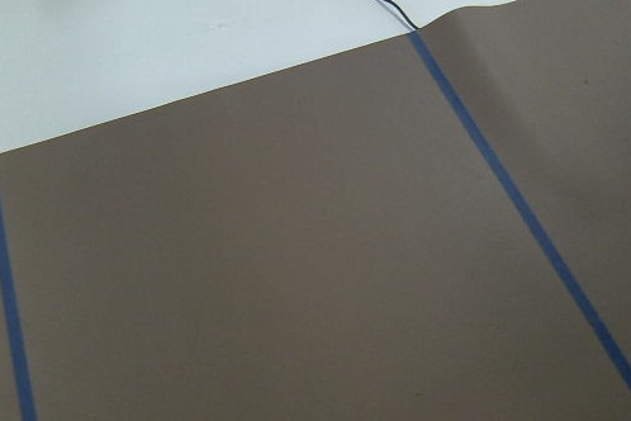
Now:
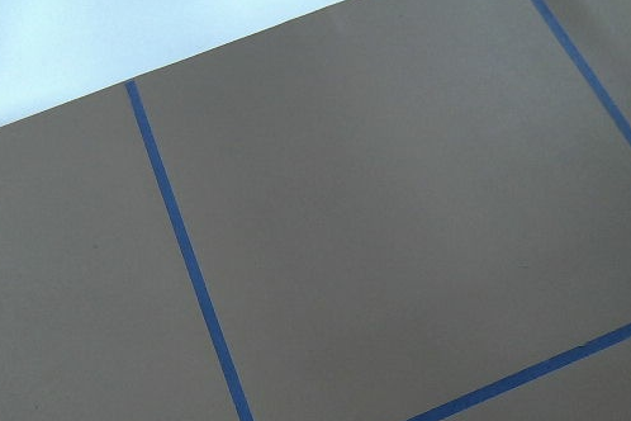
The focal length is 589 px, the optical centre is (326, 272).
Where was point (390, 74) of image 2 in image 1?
[283, 163]
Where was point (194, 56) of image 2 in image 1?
[65, 135]
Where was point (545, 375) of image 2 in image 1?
out of view
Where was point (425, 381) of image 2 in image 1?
out of view
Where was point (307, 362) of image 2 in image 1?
out of view
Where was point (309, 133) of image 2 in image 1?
[183, 226]
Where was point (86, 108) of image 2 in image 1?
out of view
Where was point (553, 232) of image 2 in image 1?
[453, 353]
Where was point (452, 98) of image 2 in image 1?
[349, 193]
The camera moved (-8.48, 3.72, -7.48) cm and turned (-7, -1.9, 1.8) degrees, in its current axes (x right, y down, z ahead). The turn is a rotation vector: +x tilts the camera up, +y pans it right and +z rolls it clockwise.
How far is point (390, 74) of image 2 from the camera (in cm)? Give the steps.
Same point in image 1: (283, 163)
Lens distortion: small
Corrected for the turn = (283, 163) rotated by (7, 1.9, -1.8) degrees = (297, 88)
Disparity in x = 297 - 390 = -93 px
Pixels from centre = 297 - 326 = -29 px
Depth = (focal length × move right - pixels from centre × move ahead) / disparity = (589 × (-8.48) - (-29) × (-7.48)) / (-93) = (-4994.72 - 216.92) / (-93) = -5211.64 / (-93) = 56.0 cm
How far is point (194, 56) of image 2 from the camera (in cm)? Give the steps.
Same point in image 1: (65, 135)
Lens distortion: small
Corrected for the turn = (65, 135) rotated by (7, 1.9, -1.8) degrees = (74, 67)
Disparity in x = 74 - 194 = -120 px
Pixels from centre = 74 - 326 = -252 px
Depth = (focal length × move right - pixels from centre × move ahead) / disparity = (589 × (-8.48) - (-252) × (-7.48)) / (-120) = (-4994.72 - 1884.96) / (-120) = -6879.68 / (-120) = 57.3 cm
